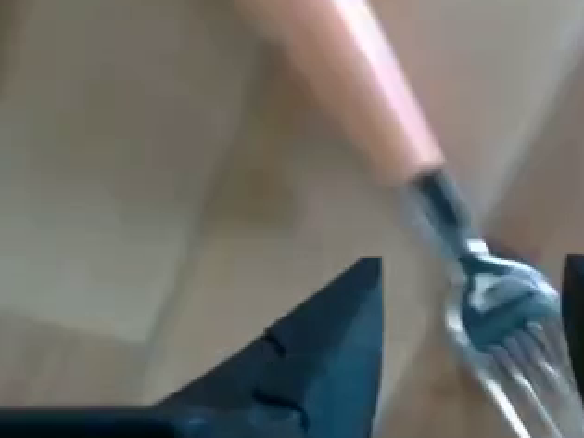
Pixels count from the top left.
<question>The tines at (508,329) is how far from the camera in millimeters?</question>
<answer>131 millimetres.</answer>
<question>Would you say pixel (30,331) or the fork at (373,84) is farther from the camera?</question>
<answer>Pixel (30,331).</answer>
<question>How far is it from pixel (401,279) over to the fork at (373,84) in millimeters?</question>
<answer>43 millimetres.</answer>
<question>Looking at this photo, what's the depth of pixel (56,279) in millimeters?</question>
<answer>122 millimetres.</answer>
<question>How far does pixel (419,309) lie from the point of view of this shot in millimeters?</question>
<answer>128 millimetres.</answer>
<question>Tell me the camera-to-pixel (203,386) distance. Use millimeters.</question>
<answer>67 millimetres.</answer>
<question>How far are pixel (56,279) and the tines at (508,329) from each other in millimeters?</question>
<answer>91 millimetres.</answer>
